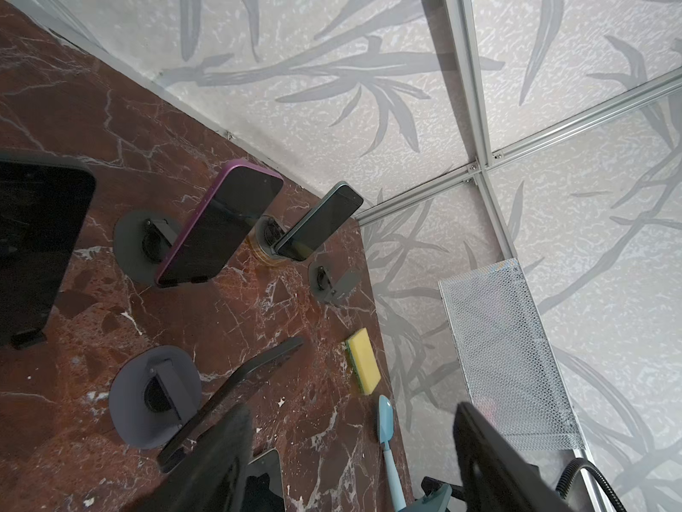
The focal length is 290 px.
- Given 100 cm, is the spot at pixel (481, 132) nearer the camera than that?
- yes
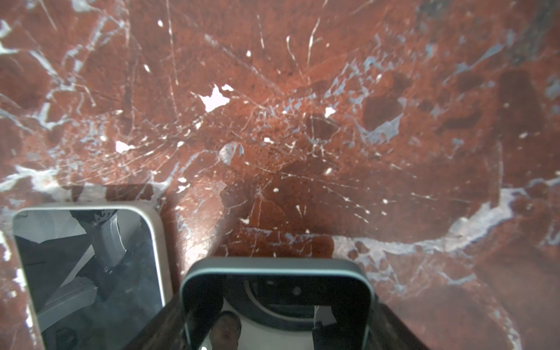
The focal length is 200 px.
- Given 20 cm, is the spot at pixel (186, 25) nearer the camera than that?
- yes
